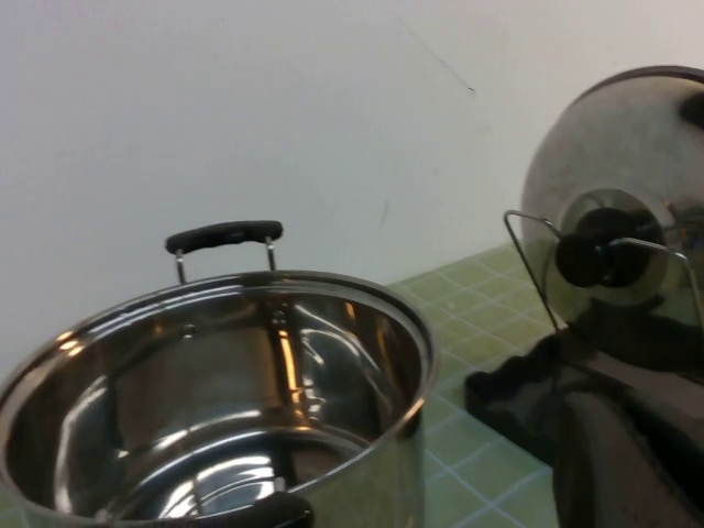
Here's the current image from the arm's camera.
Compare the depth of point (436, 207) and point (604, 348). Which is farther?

point (436, 207)

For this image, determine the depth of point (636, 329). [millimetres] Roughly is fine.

456mm

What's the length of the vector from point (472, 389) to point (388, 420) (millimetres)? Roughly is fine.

125mm

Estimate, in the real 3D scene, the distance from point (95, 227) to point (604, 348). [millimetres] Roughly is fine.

413mm

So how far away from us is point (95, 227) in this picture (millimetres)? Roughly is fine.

546mm

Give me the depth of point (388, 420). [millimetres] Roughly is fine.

415mm

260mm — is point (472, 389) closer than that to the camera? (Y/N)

N

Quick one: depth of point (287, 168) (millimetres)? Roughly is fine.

616mm

